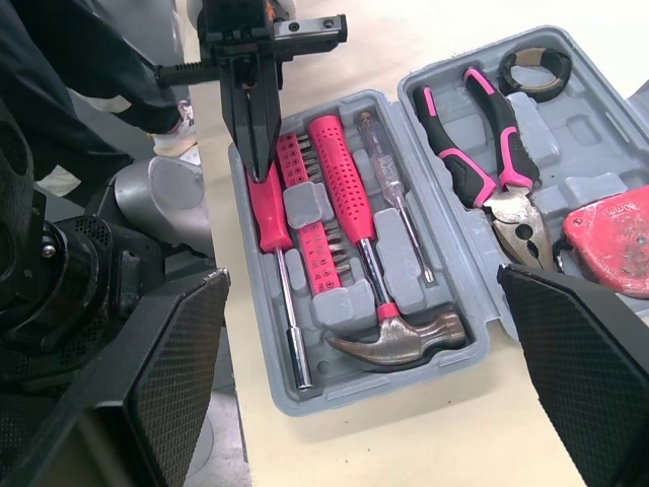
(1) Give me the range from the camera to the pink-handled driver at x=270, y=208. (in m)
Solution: I'd say 0.261 metres.
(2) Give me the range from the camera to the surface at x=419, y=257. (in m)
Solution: I'd say 0.235 metres.
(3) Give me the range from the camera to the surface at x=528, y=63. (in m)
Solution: I'd say 0.280 metres.
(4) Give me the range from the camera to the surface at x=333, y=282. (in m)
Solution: I'd say 0.237 metres.
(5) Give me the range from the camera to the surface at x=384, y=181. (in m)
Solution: I'd say 0.260 metres.
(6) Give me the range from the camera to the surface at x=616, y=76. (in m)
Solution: I'd say 0.272 metres.
